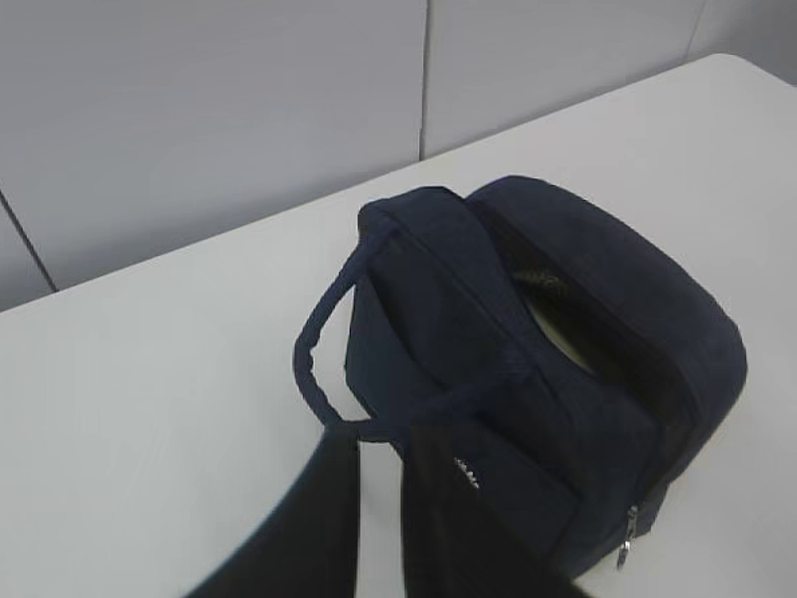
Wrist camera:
1. For alignment with the lunch bag seen at (543, 335), would you move the gripper left or right?
Right
2. How far does the lunch bag seen at (543, 335) lie from the point of view of this shot (centimetres)? No need to be exact. Say it as you would aloud.
Thirty centimetres
